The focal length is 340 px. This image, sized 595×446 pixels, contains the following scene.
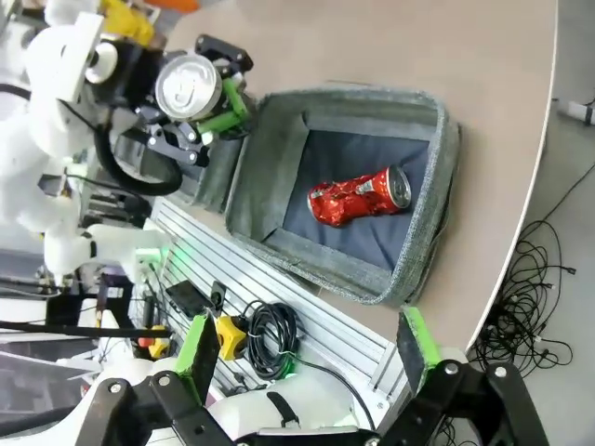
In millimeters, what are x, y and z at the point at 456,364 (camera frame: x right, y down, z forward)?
(55, 47, 103)

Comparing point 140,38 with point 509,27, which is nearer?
point 509,27

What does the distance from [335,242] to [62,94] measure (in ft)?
1.20

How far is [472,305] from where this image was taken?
0.33 meters

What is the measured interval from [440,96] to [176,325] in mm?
913

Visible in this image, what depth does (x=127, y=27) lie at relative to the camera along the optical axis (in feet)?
6.63

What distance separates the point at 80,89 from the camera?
226 millimetres

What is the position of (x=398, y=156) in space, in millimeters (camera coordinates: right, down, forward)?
(124, -92, 403)

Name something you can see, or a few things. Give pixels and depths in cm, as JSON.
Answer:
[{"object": "held can", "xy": [189, 85], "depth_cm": 24.9}]

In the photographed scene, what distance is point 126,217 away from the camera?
2490mm

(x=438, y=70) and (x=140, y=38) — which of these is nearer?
(x=438, y=70)

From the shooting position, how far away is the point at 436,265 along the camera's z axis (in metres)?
0.36

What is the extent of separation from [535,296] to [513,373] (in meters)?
1.18

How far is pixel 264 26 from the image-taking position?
65.7 cm

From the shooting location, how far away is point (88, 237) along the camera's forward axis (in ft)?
3.08

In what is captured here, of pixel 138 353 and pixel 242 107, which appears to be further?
pixel 138 353

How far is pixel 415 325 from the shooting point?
0.418 ft

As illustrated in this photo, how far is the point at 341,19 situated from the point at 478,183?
383 mm
